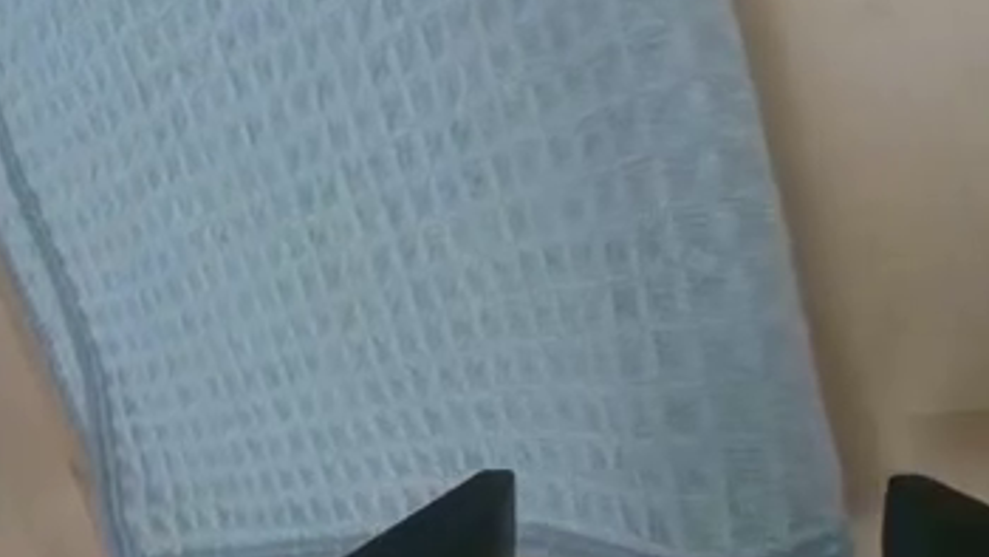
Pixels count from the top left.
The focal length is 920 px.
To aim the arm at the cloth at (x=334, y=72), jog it 62 mm left and 45 mm up.
